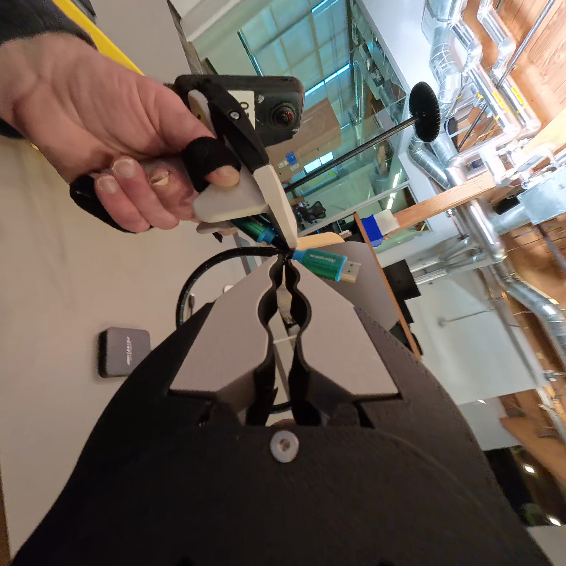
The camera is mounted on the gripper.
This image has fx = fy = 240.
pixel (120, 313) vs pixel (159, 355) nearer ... pixel (159, 355)
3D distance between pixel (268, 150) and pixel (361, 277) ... 3.86 meters
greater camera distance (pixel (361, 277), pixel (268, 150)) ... pixel (268, 150)
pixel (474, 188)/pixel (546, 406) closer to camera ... pixel (474, 188)
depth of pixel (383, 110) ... 3.33 meters
